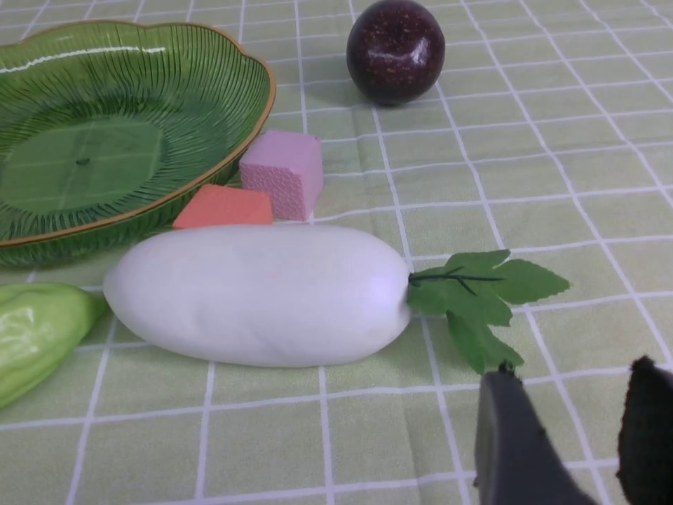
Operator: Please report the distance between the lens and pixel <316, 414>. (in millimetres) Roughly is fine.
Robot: 255 mm
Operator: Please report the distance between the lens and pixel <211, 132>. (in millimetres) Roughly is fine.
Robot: 409 mm
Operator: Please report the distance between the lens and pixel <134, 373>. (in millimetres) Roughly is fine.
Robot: 275 mm
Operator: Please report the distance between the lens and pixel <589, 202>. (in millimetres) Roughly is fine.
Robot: 344 mm
